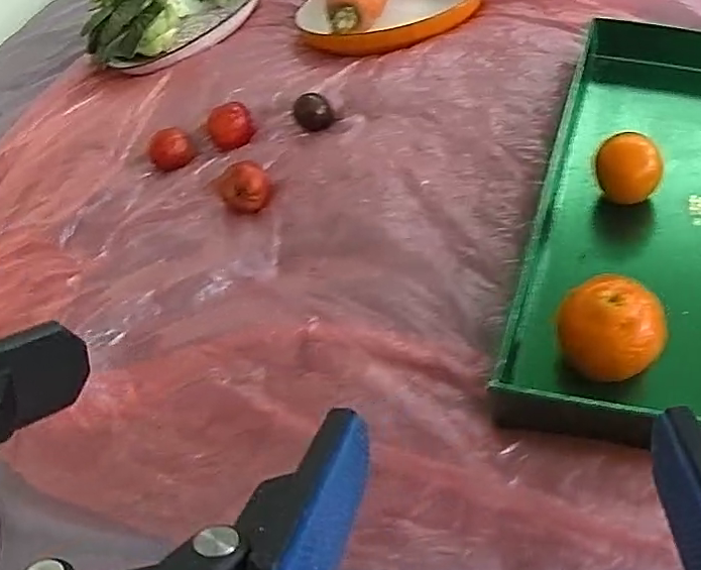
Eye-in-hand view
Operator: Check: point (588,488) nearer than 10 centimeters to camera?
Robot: No
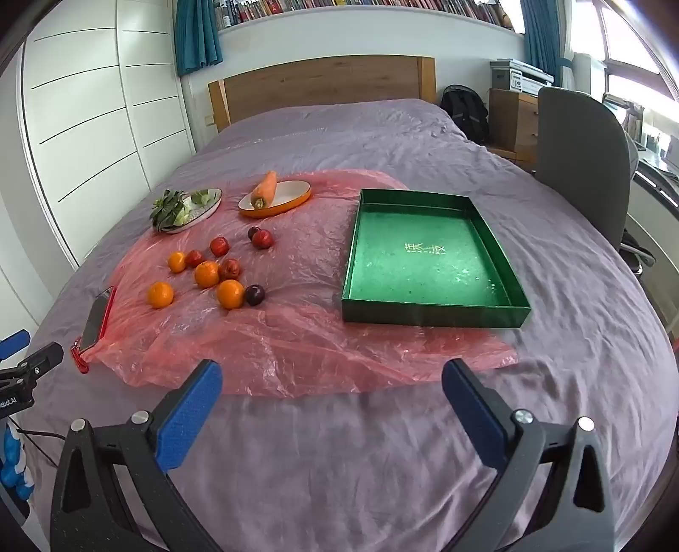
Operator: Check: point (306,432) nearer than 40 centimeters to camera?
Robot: Yes
